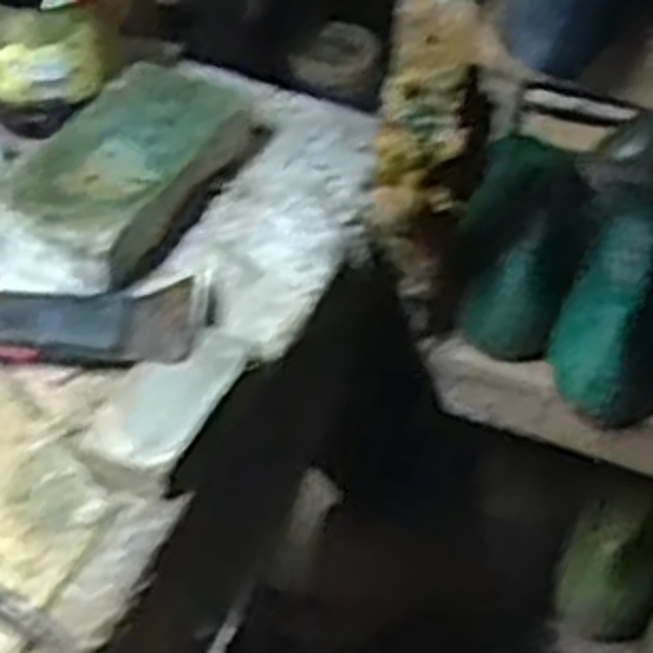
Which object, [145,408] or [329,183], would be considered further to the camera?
[329,183]

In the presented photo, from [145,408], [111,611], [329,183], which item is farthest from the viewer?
[329,183]

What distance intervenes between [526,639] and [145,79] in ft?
1.636

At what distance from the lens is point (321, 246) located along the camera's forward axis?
0.768m

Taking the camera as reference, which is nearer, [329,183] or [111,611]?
[111,611]

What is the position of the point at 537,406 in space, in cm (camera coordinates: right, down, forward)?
(13.5, 5.1, 82.8)

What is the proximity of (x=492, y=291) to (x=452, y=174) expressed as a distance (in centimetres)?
10.4

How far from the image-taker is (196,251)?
76.6cm

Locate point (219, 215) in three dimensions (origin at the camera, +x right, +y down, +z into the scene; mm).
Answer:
(-65, -68, 775)

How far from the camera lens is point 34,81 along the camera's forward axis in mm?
794

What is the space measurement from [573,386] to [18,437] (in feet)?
1.162

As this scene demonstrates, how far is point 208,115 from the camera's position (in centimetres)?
79.5

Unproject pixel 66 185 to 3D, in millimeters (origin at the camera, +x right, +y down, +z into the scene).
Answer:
(-151, -82, 741)

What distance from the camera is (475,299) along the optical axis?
81.8cm

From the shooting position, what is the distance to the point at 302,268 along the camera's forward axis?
0.756m

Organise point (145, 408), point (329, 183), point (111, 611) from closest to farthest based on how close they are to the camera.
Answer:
point (111, 611), point (145, 408), point (329, 183)

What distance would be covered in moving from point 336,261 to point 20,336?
0.619 feet

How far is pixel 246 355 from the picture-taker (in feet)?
2.210

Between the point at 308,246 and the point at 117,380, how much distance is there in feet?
0.544

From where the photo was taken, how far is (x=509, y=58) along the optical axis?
67.9 cm

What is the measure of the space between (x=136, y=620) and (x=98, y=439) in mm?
93

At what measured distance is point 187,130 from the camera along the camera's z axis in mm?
776
